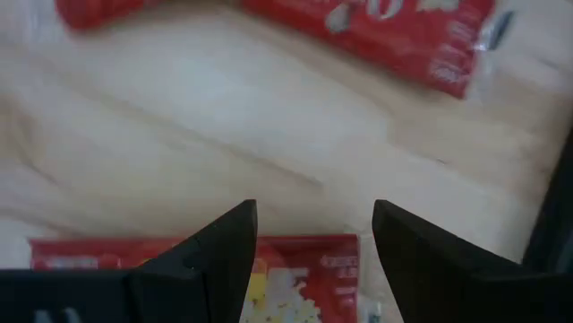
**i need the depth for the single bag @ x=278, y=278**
About 14.9 cm

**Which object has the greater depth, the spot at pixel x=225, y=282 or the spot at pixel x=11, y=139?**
The spot at pixel x=11, y=139

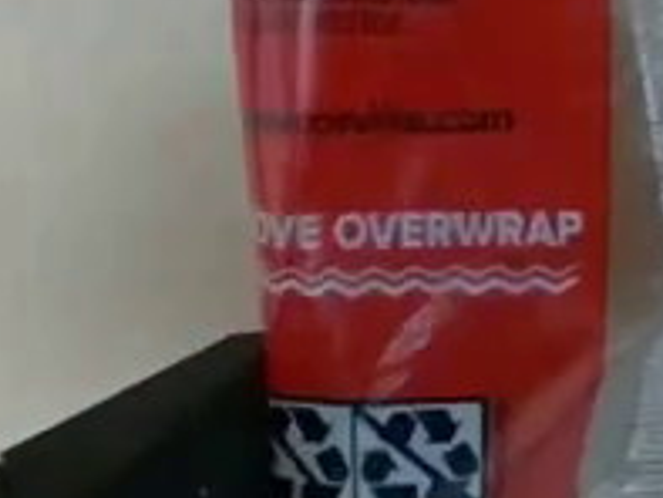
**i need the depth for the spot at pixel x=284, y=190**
About 10.0 cm

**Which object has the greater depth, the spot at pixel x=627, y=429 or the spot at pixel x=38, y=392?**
The spot at pixel x=38, y=392

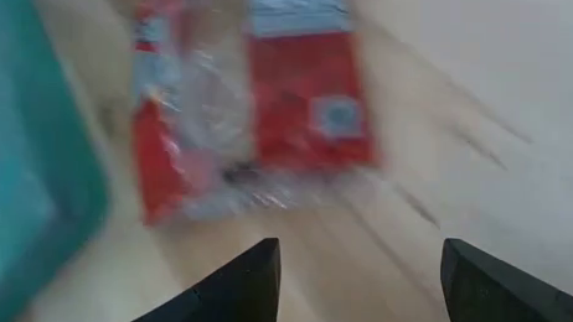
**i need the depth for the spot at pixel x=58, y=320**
About 21.8 cm

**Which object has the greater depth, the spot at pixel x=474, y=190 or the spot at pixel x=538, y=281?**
The spot at pixel x=474, y=190

